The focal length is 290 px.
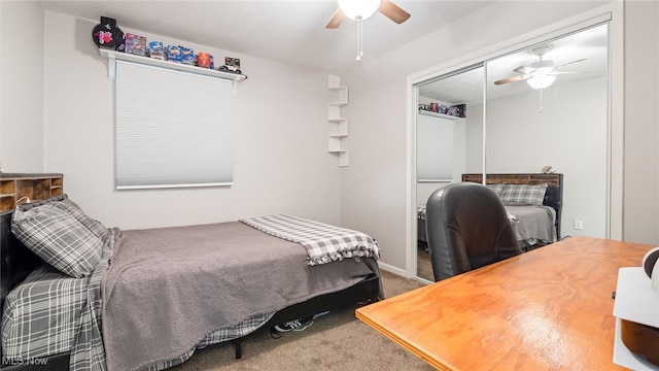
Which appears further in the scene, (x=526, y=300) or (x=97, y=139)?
(x=97, y=139)

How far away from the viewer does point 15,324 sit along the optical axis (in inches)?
48.1

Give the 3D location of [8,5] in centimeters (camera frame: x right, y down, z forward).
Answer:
(-201, -113, 179)

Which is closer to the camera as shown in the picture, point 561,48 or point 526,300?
point 526,300

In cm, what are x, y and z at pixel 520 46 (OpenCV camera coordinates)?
(146, -106, 219)

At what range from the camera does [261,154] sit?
138 inches

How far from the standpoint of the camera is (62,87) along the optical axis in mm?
2494

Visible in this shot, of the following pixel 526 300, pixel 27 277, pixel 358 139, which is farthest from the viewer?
pixel 358 139

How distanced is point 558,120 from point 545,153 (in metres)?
0.25

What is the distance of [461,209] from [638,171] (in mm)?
1382

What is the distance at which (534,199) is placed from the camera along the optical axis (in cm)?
222

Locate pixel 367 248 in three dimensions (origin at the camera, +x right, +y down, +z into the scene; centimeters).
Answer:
(30, 50, 225)

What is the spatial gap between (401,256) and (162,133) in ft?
9.35

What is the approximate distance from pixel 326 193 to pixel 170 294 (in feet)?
8.72

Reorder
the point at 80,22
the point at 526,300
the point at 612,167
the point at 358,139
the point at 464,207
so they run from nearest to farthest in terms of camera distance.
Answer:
1. the point at 526,300
2. the point at 464,207
3. the point at 612,167
4. the point at 80,22
5. the point at 358,139

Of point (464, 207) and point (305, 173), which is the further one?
point (305, 173)

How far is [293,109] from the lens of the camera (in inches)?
147

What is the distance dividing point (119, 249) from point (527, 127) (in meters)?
3.14

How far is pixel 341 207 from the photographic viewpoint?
13.6 feet

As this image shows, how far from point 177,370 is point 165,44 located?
2.91 meters

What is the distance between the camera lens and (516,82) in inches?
90.8

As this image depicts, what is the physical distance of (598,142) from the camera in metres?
1.85

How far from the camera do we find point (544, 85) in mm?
2139
